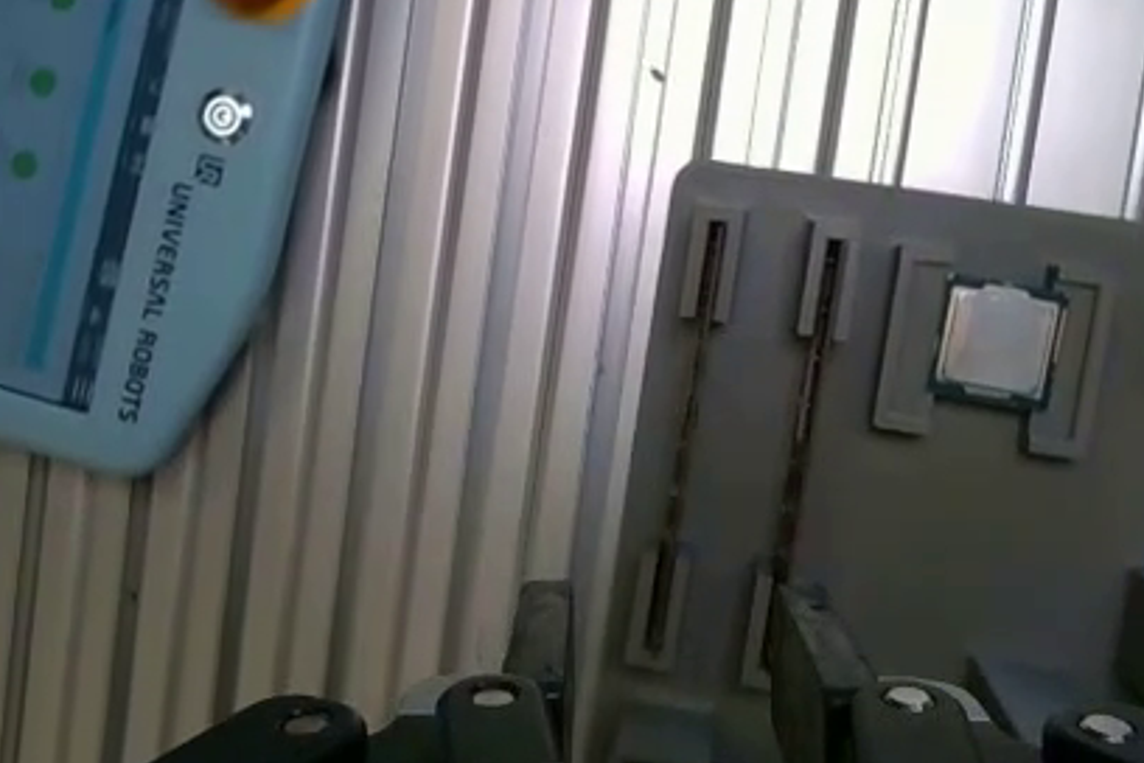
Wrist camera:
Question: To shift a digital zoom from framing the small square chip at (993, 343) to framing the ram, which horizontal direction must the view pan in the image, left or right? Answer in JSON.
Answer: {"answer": "left"}

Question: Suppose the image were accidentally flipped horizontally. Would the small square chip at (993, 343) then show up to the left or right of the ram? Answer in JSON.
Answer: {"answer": "left"}

